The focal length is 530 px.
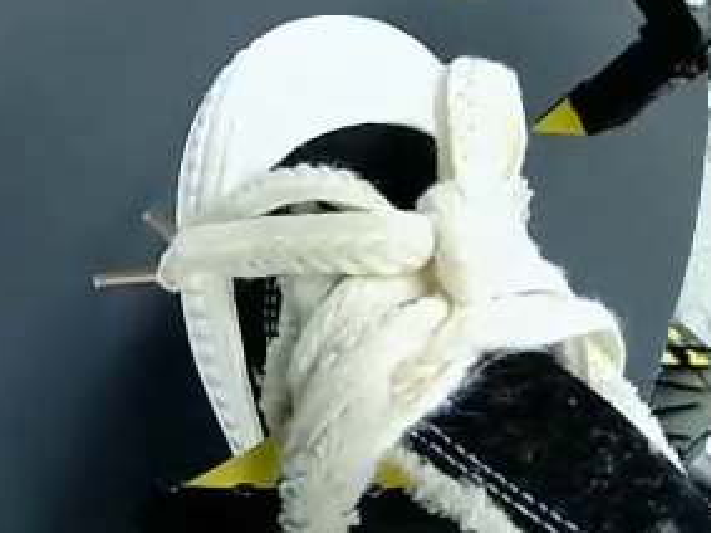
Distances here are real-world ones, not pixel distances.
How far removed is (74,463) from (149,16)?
26.9cm

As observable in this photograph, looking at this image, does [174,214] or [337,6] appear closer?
[174,214]

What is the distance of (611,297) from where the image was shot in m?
0.325

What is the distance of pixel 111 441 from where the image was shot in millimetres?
246

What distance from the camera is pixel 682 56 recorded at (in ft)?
0.486

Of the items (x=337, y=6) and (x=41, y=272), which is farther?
(x=337, y=6)

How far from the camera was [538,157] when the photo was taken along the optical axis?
0.330 meters

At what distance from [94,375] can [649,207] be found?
379 mm

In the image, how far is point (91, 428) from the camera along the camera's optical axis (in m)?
0.245

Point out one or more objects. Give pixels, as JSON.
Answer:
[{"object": "laces", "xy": [345, 252]}]

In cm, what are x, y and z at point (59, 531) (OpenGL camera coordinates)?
(-15.7, -14.7, -23.0)

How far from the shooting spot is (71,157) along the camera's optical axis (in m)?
0.264

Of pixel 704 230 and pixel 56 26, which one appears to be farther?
pixel 704 230

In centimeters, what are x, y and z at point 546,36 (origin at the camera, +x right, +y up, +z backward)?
(14.6, 16.9, -35.3)

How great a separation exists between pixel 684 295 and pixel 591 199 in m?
1.259

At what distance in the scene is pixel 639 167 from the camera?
1.153 feet

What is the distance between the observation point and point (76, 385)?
0.247 metres

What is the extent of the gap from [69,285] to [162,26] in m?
0.167
